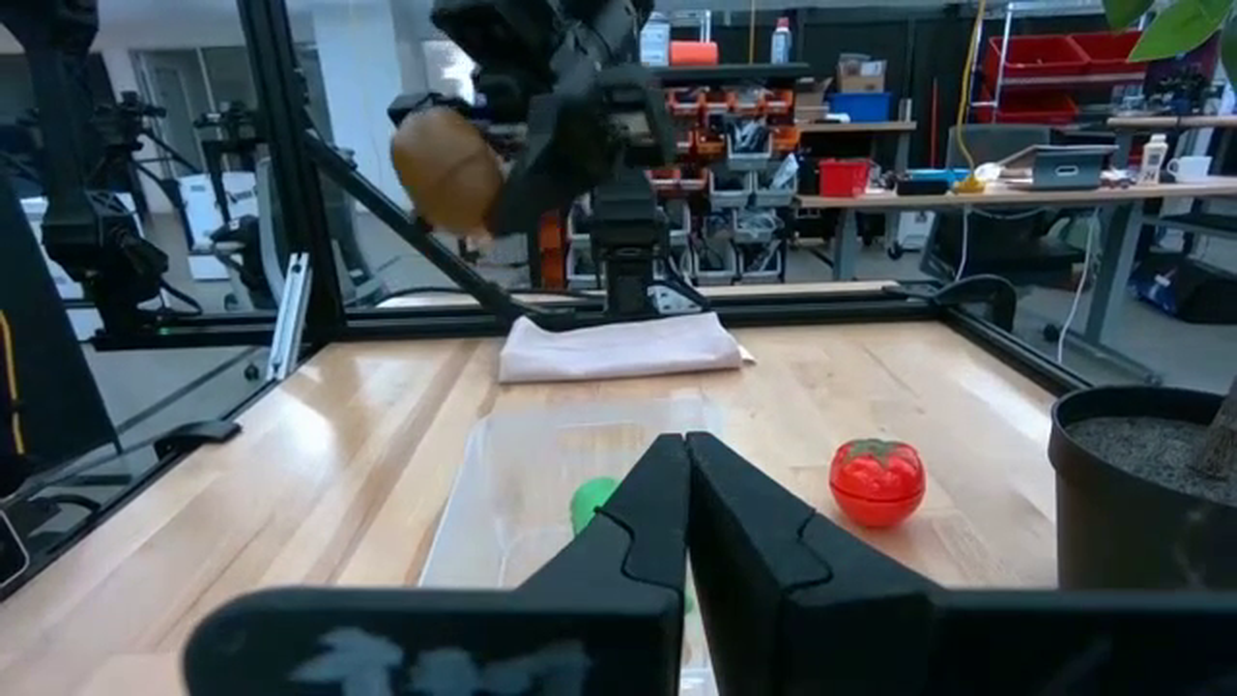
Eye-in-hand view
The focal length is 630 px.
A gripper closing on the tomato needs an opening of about 5.2 cm.
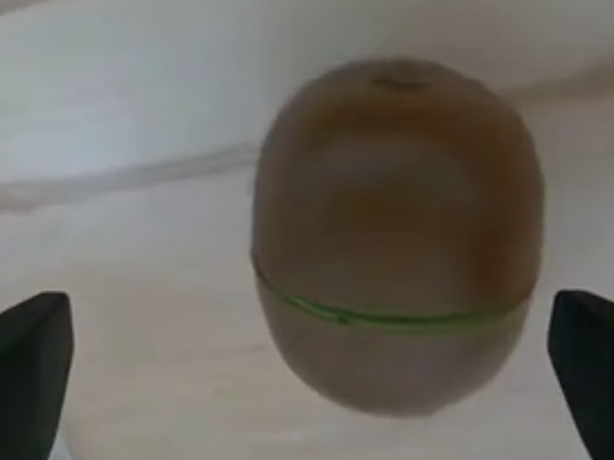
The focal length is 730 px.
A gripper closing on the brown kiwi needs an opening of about 4.9 cm.
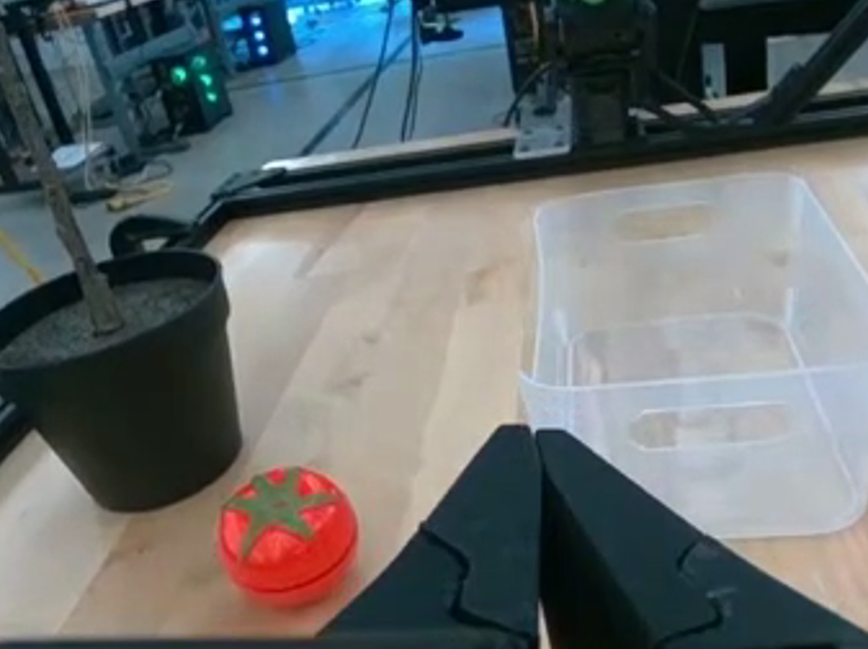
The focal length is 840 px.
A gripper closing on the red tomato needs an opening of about 5.3 cm.
